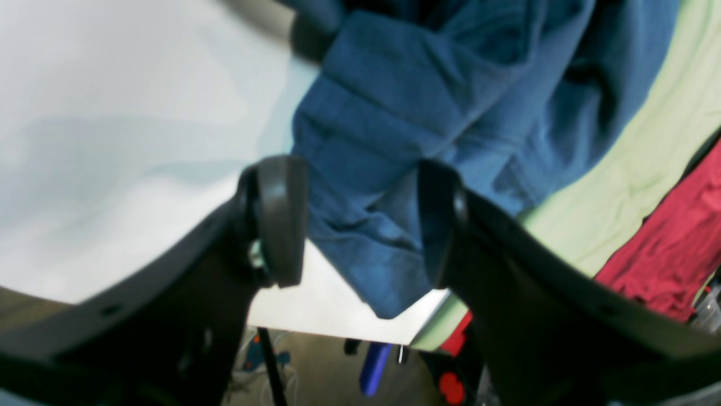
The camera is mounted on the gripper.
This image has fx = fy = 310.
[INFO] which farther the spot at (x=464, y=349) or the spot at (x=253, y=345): The spot at (x=253, y=345).
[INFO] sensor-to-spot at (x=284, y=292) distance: 0.169 metres.
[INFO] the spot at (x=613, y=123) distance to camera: 0.166 metres.
